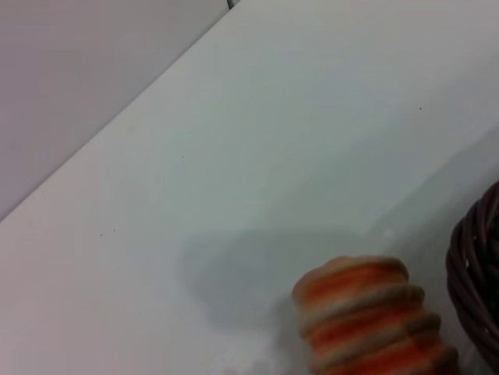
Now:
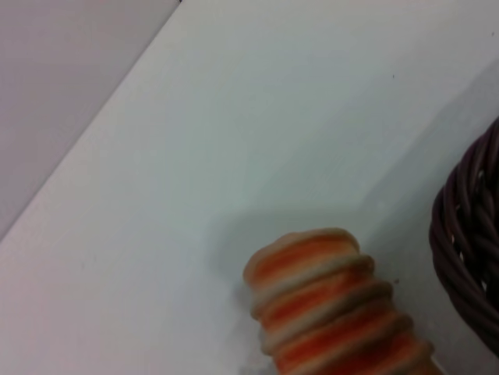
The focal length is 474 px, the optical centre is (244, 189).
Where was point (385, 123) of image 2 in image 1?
[408, 146]
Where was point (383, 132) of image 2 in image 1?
[405, 154]
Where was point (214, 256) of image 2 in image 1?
[230, 242]
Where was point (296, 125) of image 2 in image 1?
[325, 135]
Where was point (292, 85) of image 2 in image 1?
[326, 99]
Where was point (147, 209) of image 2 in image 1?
[173, 190]
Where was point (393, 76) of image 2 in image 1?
[421, 105]
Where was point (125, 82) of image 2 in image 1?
[169, 71]
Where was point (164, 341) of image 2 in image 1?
[172, 312]
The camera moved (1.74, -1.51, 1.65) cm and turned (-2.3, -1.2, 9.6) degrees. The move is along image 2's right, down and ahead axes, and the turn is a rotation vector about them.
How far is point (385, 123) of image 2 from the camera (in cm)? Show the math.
In image 1: (408, 146)
Lens distortion: small
Without the rotation = (408, 146) rotated by (2.3, 1.2, -9.6) degrees = (409, 98)
Shift in y = 98 − 123 = -25 px
Pixels from centre = 98 − 189 = -91 px
Depth = (focal length × move down − pixels from centre × move ahead) / shift = (474 × (-1.51) − (-91) × 1.65) / (-25) = (-715.74 − (-150.15)) / (-25) = -565.59 / (-25) = 22.6 cm
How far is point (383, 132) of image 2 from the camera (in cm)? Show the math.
In image 1: (405, 154)
Lens distortion: small
Without the rotation = (405, 154) rotated by (2.3, 1.2, -9.6) degrees = (407, 107)
Shift in y = 107 − 132 = -25 px
Pixels from centre = 107 − 189 = -82 px
Depth = (focal length × move down − pixels from centre × move ahead) / shift = (474 × (-1.51) − (-82) × 1.65) / (-25) = (-715.74 − (-135.3)) / (-25) = -580.44 / (-25) = 23.2 cm
